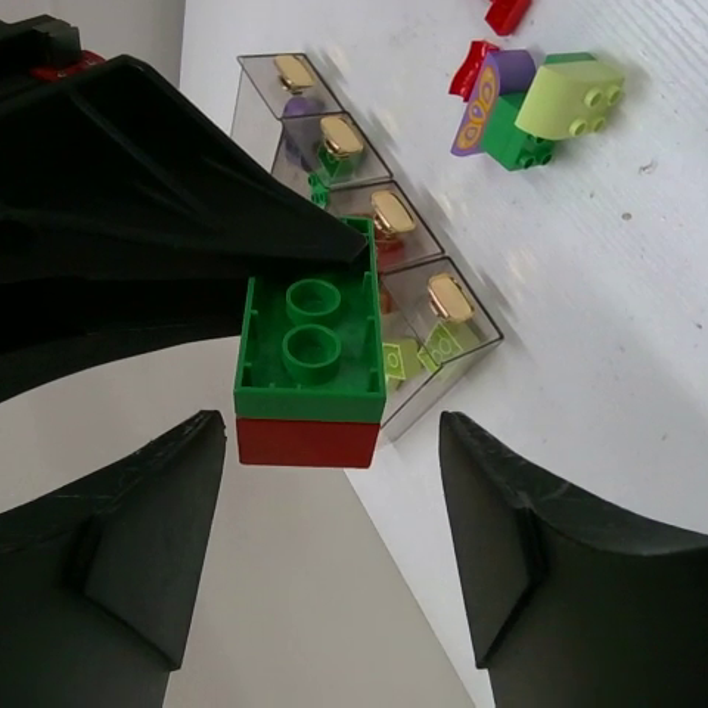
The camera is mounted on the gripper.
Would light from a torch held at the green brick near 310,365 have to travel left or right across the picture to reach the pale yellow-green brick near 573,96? right
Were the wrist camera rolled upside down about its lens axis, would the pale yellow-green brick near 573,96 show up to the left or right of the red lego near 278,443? left
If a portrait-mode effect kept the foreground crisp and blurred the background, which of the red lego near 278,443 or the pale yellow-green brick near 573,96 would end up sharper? the red lego
